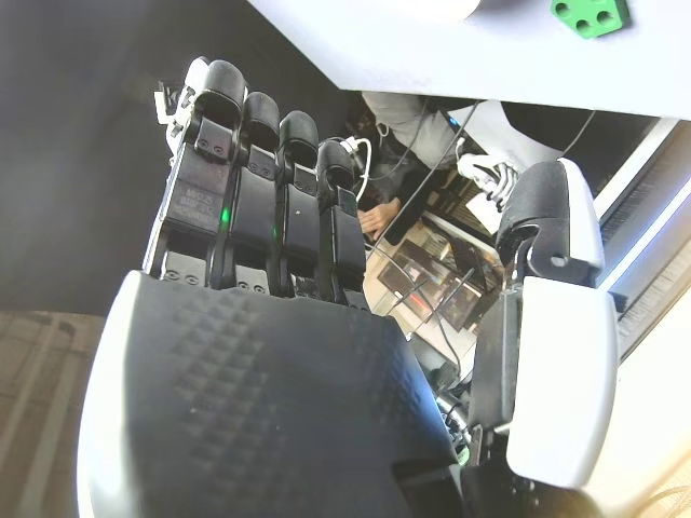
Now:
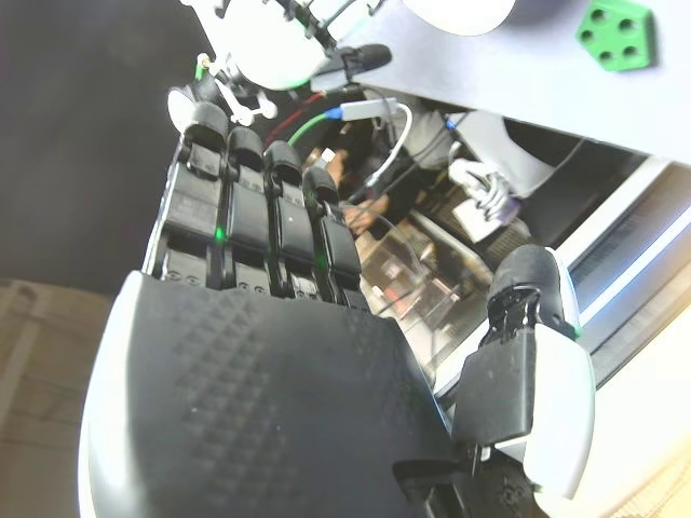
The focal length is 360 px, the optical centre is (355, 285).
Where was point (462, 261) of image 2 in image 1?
[481, 257]
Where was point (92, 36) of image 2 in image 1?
[108, 78]
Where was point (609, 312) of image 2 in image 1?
[627, 281]
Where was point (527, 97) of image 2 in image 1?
[516, 78]
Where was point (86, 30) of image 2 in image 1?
[103, 74]
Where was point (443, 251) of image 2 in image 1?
[460, 250]
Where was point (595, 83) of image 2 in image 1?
[577, 53]
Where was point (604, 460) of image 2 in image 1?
[639, 431]
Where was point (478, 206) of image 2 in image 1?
[489, 198]
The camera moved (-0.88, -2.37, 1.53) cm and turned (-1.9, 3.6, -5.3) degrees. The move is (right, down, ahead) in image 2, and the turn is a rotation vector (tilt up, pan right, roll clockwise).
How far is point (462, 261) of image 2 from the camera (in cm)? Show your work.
In image 1: (481, 257)
Lens distortion: small
Without the rotation = (481, 257) rotated by (1.9, -3.6, 5.3) degrees = (459, 256)
Shift in y = 256 - 261 = -5 px, too small to triangulate
Estimated depth ≈ 190.8 cm
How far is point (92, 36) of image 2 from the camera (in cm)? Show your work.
In image 1: (108, 78)
Lens distortion: too large to triangulate
Estimated depth ≈ 70.1 cm
